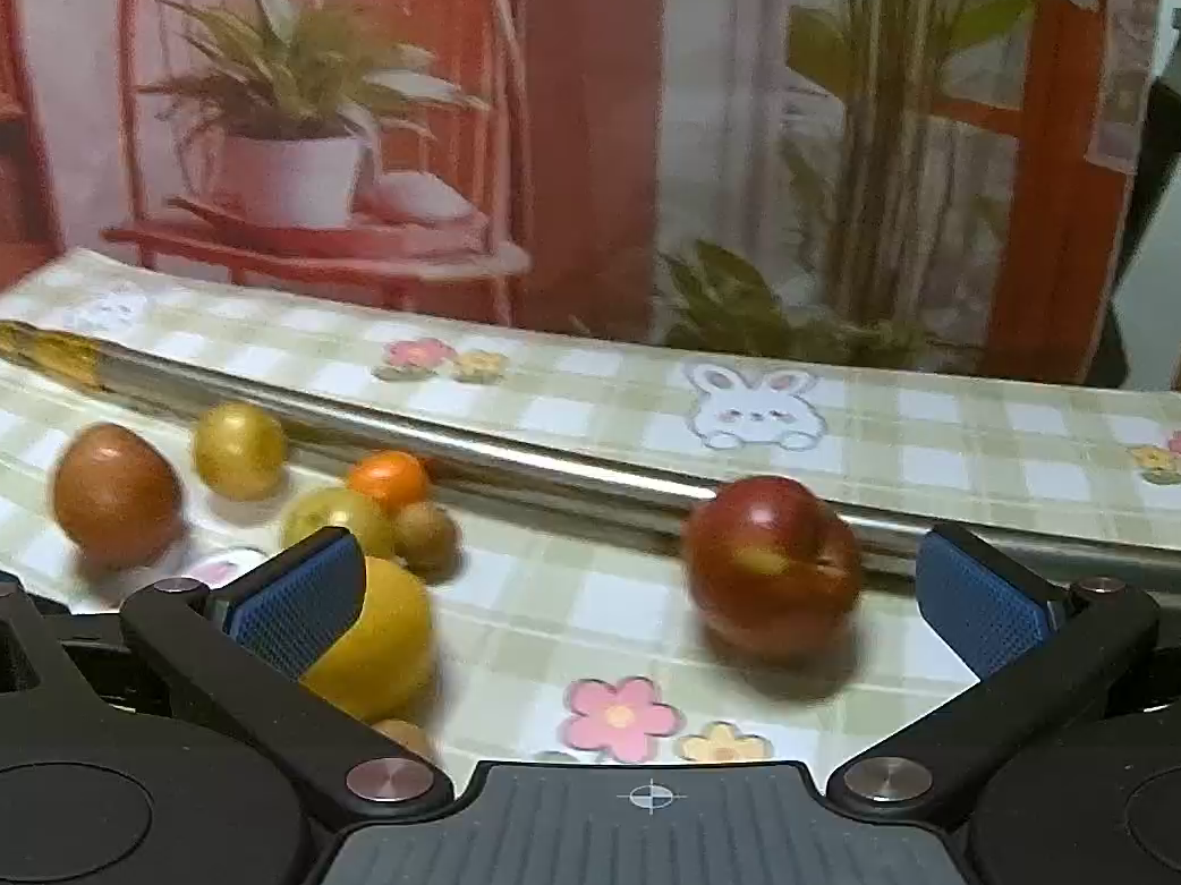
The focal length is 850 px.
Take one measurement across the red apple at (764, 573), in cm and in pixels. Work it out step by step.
Physical size ≈ 6.2 cm
Endpoints: (691, 591), (860, 552)
Apparent size = √((860 − 691)² + (591 − 552)²) = 173 px
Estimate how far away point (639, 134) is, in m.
0.652
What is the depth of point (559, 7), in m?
0.609
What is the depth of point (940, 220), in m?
0.634
